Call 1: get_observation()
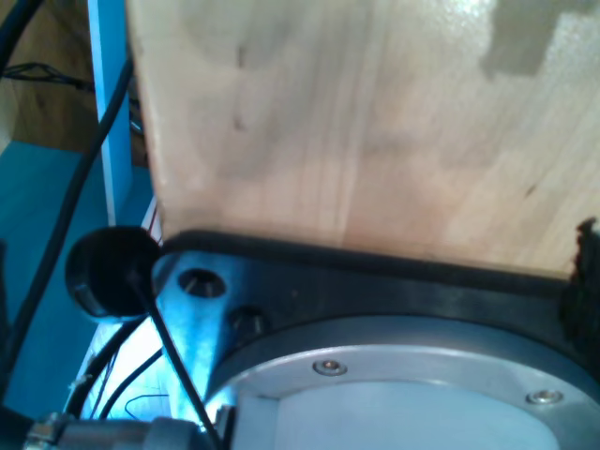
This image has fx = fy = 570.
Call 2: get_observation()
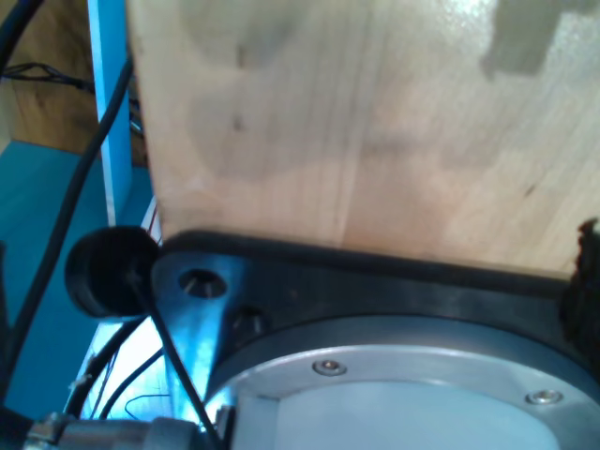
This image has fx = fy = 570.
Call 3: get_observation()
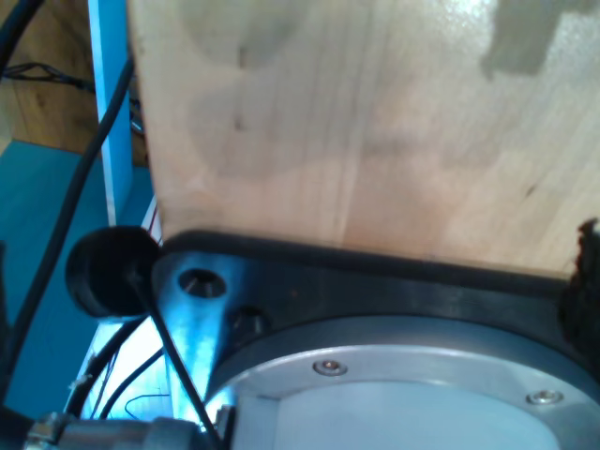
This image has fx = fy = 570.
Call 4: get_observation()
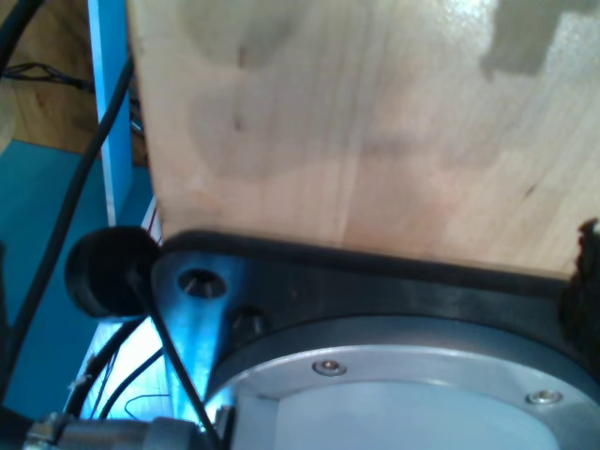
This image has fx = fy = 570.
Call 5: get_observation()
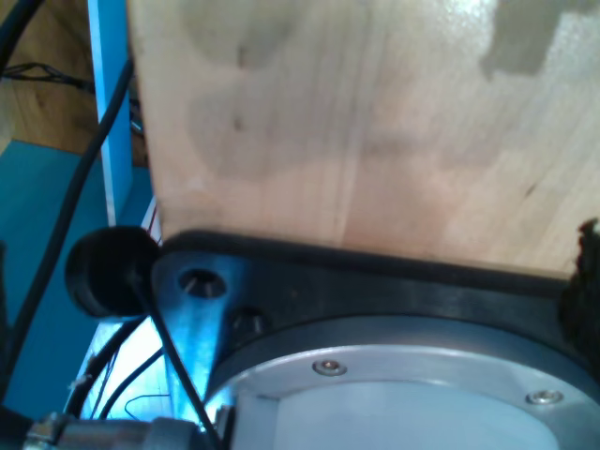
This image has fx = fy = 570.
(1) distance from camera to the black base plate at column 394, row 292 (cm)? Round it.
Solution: 13 centimeters
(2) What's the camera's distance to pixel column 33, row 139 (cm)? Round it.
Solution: 133 centimeters
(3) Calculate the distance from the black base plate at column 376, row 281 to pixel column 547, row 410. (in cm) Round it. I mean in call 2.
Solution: 6 centimeters
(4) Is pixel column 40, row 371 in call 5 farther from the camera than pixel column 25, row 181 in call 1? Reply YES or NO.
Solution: NO
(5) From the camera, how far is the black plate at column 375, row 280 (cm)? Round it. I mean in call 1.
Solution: 13 centimeters
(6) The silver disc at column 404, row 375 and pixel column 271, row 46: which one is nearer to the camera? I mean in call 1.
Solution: pixel column 271, row 46
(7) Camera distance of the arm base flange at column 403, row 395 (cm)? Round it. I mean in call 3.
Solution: 14 centimeters
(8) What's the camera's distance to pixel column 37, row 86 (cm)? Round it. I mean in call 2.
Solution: 121 centimeters
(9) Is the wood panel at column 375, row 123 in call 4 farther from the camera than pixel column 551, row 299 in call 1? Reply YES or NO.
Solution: NO
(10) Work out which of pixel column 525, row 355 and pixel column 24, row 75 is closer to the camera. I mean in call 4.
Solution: pixel column 525, row 355
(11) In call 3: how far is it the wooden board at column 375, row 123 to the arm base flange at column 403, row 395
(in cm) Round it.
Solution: 7 centimeters
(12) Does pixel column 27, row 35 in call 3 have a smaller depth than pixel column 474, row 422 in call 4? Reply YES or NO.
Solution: NO
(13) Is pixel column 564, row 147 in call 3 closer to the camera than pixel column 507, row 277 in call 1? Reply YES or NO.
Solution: YES
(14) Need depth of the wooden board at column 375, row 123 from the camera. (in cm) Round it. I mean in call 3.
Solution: 10 centimeters
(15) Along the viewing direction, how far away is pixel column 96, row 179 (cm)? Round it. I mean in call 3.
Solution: 132 centimeters
